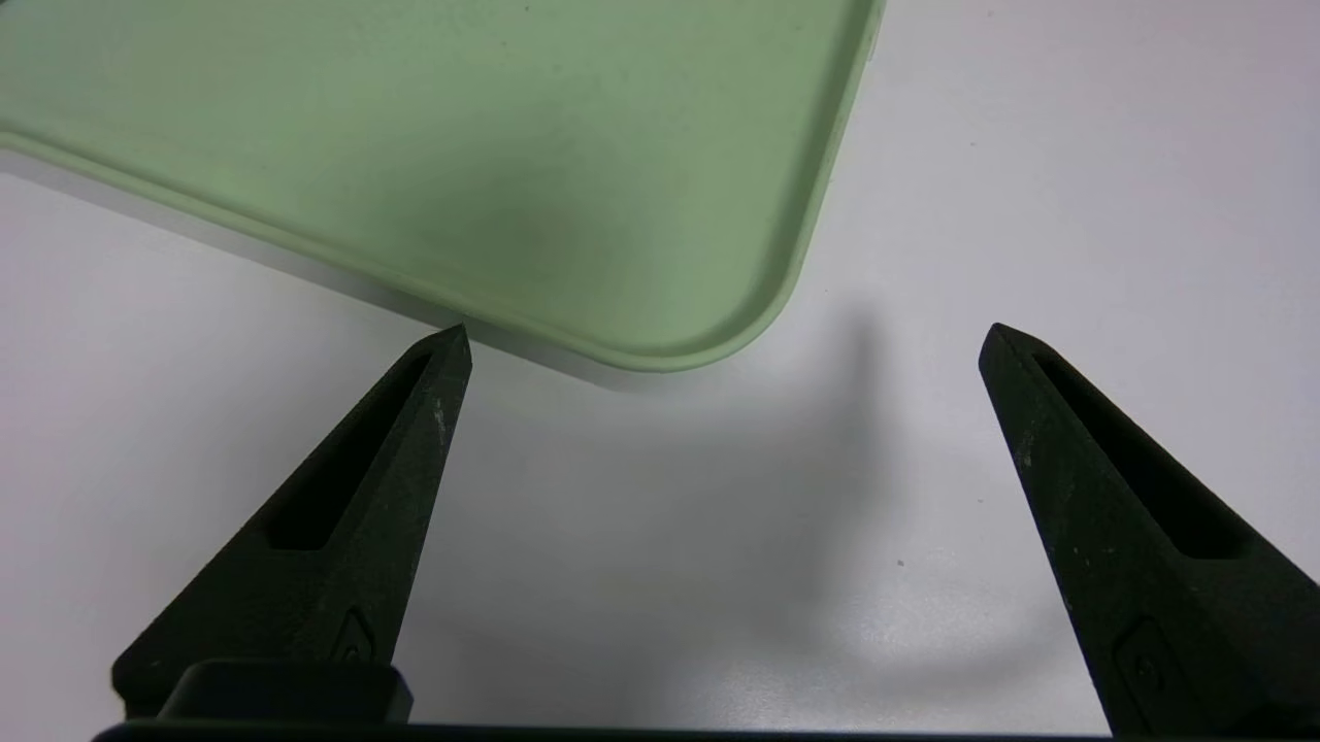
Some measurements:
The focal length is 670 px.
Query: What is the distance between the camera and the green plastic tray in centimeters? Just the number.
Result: 16.9
